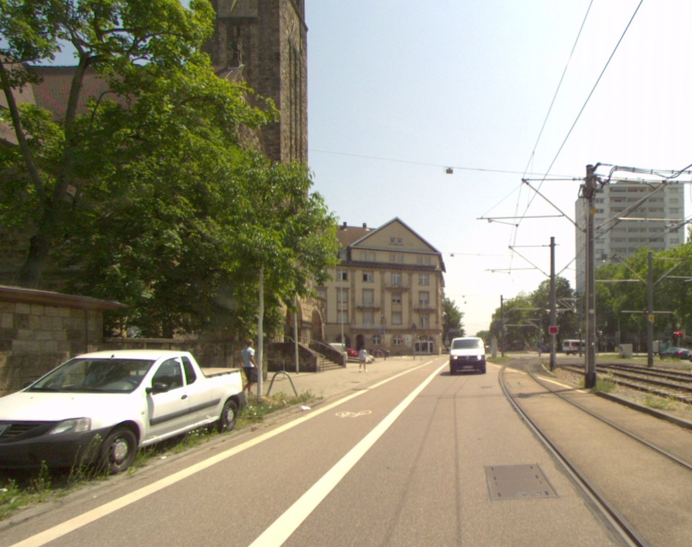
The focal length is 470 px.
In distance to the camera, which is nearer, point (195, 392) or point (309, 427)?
point (195, 392)

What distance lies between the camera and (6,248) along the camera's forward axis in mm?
24217

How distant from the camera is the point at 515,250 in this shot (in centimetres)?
2596

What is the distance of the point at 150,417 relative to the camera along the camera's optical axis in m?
7.15

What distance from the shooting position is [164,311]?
56.9ft

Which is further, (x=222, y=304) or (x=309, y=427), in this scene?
(x=222, y=304)

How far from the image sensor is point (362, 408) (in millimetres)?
12651

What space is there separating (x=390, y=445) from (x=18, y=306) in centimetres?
755

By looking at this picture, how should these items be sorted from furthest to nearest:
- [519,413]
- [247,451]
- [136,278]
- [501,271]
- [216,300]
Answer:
[501,271] > [216,300] > [136,278] > [519,413] > [247,451]

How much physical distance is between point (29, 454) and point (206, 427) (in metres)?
2.94

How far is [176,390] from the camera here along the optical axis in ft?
26.1

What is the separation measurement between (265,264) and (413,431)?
199 inches

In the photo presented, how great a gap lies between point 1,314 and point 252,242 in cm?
455

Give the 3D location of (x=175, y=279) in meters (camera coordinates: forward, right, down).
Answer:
(18.10, -5.45, 0.33)

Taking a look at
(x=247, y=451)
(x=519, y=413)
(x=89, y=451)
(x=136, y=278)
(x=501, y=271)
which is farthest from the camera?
(x=501, y=271)

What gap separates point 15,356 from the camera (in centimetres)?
1057

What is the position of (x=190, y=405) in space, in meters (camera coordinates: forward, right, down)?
(8.08, -2.36, 2.13)

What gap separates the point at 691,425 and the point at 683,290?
71.0 metres

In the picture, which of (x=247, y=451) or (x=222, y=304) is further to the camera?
(x=222, y=304)

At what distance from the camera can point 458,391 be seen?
50.7 ft

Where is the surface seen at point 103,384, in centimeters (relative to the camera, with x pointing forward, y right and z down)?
(860, -375, 187)

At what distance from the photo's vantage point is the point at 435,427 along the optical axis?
901 cm

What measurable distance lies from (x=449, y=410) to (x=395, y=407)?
1.81 metres
